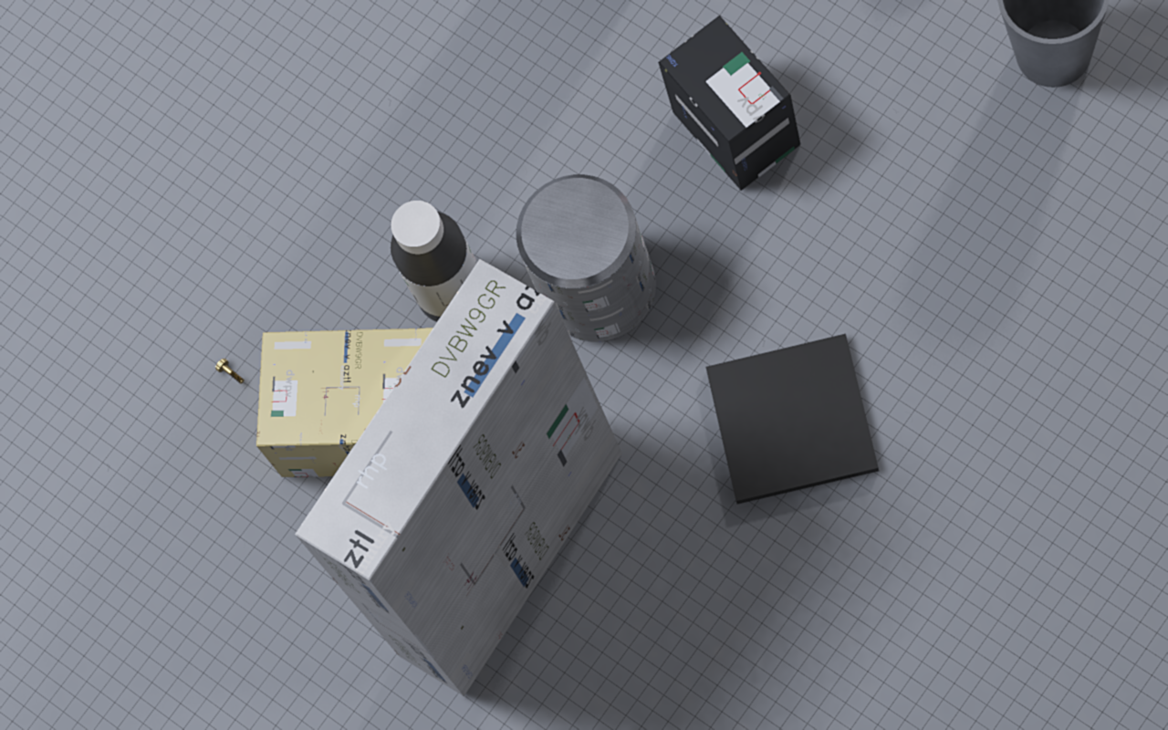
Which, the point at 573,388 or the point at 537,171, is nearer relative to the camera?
the point at 573,388

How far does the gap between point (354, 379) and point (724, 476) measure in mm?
239

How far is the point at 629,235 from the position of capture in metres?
1.924

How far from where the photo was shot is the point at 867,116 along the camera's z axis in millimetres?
2044

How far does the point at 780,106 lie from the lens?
1.971 m

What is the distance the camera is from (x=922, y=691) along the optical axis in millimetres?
1921

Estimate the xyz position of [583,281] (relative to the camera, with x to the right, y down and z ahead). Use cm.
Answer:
(0.0, -5.0, 191.9)

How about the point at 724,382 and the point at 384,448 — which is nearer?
the point at 384,448

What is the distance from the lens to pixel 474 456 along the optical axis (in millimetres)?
1741

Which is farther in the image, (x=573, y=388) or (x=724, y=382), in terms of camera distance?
(x=724, y=382)

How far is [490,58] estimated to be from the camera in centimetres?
209.5

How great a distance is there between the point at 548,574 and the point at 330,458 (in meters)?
0.154

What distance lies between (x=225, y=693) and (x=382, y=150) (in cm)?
37.2

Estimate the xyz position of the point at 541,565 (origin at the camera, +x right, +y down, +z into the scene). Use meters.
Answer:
(-0.026, 0.124, 1.963)

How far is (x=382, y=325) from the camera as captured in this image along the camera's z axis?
6.712 feet

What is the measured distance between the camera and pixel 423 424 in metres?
1.714

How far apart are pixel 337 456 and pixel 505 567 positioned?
0.481 feet
